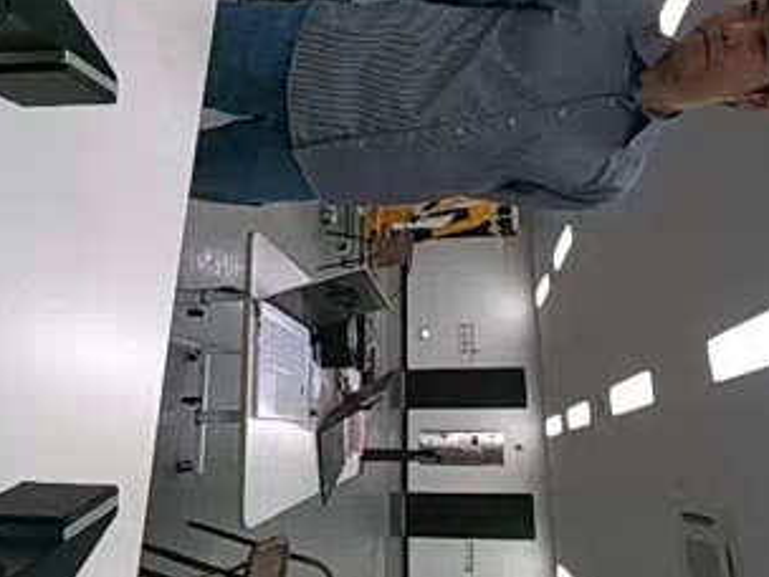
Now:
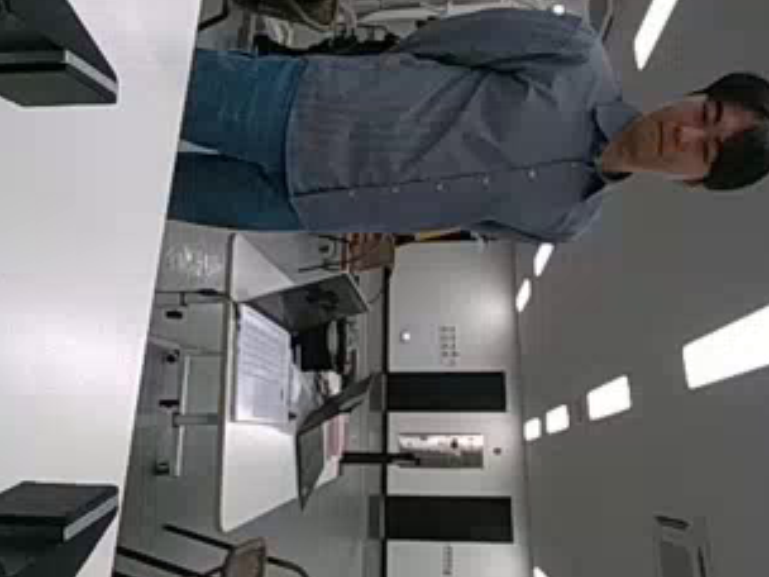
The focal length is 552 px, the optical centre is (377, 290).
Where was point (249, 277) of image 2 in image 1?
[268, 275]
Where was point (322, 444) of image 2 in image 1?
[343, 441]
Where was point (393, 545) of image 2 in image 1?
[415, 542]
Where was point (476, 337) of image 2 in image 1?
[496, 334]
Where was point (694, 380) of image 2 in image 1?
[720, 374]
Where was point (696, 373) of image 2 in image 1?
[722, 366]
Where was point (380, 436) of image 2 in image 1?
[400, 434]
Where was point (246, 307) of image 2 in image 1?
[266, 304]
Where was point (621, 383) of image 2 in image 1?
[643, 378]
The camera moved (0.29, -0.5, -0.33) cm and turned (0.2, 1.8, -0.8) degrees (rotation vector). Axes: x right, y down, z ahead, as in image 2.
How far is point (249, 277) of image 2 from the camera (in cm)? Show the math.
Match in image 1: (268, 275)
Lens distortion: small
Corrected for the turn = (268, 275) rotated by (-0.2, -1.8, 0.8) degrees = (250, 275)
Shift in y = 275 - 277 = -2 px, too small to triangulate
Depth: about 121.5 cm
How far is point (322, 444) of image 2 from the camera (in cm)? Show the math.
Match in image 1: (343, 441)
Lens distortion: small
Corrected for the turn = (343, 441) rotated by (-0.2, -1.8, 0.8) degrees = (323, 443)
Shift in x = 323 - 322 = 1 px, too small to triangulate
Depth: about 179.9 cm
